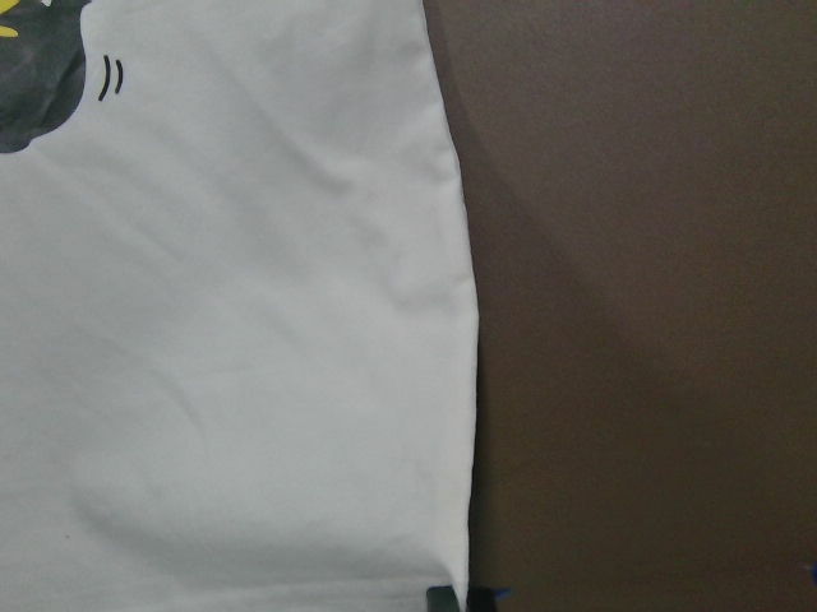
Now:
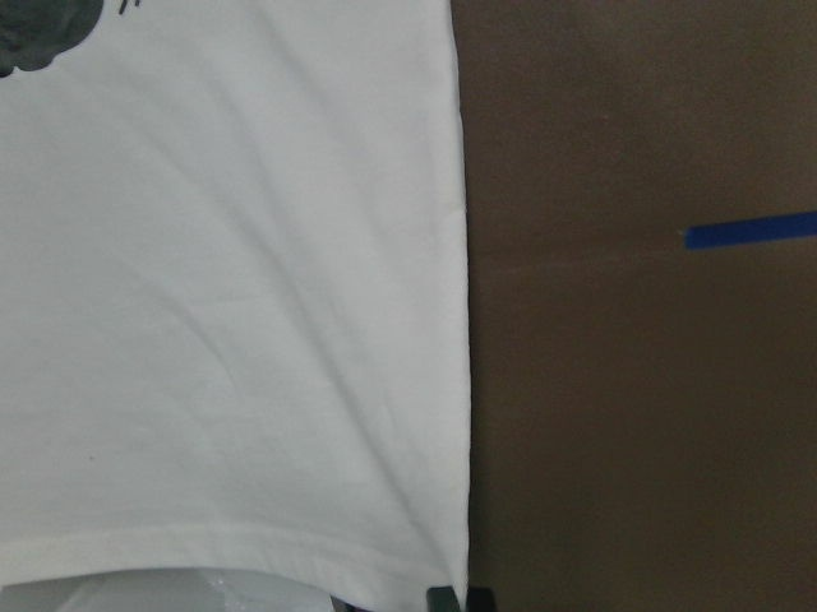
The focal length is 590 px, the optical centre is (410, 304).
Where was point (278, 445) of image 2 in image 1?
out of view
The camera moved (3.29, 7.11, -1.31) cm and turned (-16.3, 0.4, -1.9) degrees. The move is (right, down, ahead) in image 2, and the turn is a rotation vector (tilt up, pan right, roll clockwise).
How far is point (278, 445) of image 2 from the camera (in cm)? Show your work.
Same point in image 1: out of view, so can't triangulate
Depth by eye ≈ 28.5 cm
